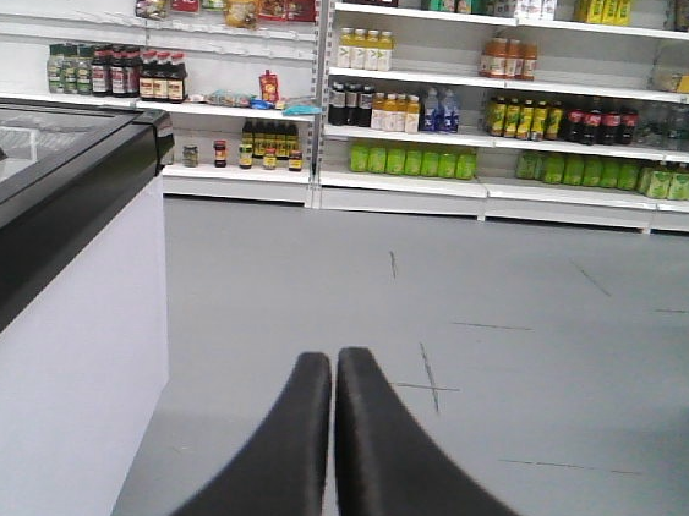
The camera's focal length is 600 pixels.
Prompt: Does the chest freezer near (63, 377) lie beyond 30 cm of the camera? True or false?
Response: True

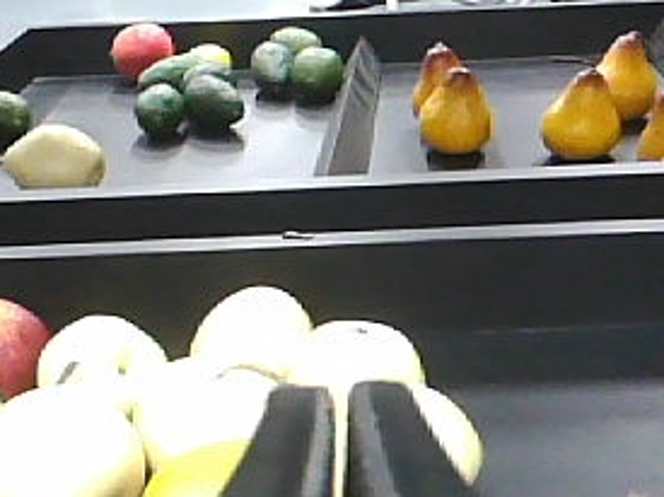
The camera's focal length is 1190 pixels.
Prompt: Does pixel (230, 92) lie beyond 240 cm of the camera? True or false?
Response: False

